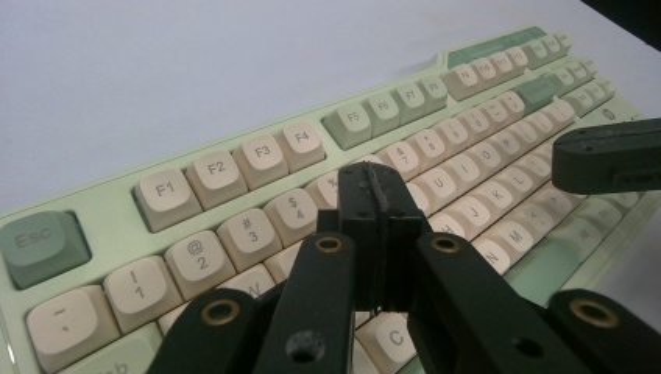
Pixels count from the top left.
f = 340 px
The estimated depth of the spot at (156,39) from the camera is 212 mm.
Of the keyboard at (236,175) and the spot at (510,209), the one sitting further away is the spot at (510,209).
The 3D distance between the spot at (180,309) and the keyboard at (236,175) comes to 48 mm.
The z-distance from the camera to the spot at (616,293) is 175 mm.
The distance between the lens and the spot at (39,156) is 152 mm.
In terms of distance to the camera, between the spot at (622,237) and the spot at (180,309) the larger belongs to the spot at (622,237).
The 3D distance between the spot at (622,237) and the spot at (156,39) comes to 288 mm.
